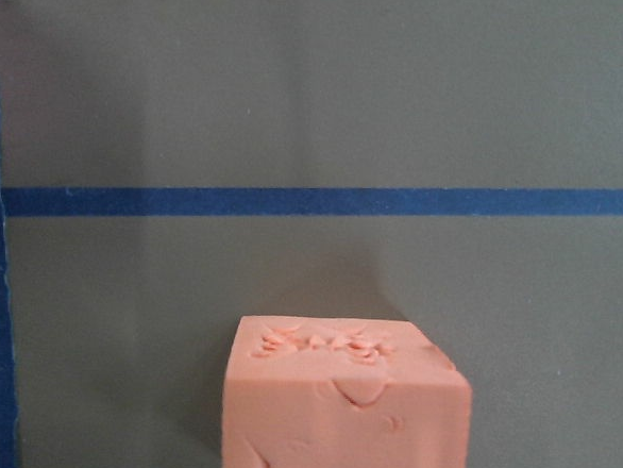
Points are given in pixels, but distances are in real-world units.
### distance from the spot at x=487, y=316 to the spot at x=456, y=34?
Just about 10.1 centimetres.

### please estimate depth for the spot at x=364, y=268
I'd say 17.7 centimetres.

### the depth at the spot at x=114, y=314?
I'd estimate 17.2 centimetres.

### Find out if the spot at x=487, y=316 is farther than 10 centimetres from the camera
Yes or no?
yes

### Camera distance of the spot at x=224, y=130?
Approximately 16.9 centimetres.

